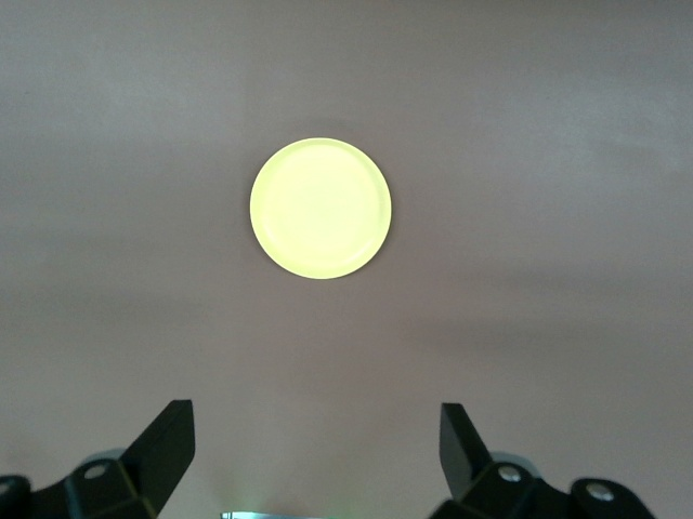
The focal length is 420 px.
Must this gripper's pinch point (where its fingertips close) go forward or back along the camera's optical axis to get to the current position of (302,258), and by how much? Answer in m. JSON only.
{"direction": "forward", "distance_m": 0.410}

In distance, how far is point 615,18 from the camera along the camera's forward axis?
0.508 metres

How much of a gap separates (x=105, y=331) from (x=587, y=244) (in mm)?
693

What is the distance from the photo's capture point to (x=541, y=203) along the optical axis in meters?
0.559

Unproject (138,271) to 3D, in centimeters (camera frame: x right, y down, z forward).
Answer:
(-29.6, 1.5, 58.5)

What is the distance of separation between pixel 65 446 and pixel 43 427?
0.043 metres

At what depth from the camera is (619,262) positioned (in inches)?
22.66

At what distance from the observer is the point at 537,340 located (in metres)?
0.602

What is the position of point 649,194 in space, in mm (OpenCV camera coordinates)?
(401, -90, 554)

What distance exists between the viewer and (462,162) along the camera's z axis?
1.797ft

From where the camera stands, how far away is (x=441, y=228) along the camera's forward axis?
0.568m

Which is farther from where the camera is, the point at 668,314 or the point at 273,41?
the point at 668,314

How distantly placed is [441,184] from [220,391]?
1.443ft

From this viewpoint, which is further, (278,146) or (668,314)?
(668,314)

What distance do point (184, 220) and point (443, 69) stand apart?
39.1 cm

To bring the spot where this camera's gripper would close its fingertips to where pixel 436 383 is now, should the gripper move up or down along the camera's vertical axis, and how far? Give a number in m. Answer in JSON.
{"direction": "down", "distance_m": 0.121}

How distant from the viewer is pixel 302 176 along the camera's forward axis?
549 millimetres

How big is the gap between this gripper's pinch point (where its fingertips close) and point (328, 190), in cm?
42.0

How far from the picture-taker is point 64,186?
559 mm

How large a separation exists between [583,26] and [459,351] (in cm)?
45.0

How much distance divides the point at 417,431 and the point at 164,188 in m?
0.509

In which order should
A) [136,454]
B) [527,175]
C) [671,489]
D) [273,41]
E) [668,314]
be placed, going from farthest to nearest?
[671,489]
[668,314]
[527,175]
[273,41]
[136,454]

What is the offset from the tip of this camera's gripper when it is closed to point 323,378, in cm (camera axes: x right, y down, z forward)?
(-2.8, 11.5, 45.6)

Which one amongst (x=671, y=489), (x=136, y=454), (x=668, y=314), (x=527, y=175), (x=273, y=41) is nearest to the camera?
(x=136, y=454)

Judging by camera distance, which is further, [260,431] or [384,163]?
[260,431]

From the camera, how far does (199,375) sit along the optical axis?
0.621 m

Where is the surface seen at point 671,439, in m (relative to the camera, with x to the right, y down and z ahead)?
(0.494, 0.273, 0.636)
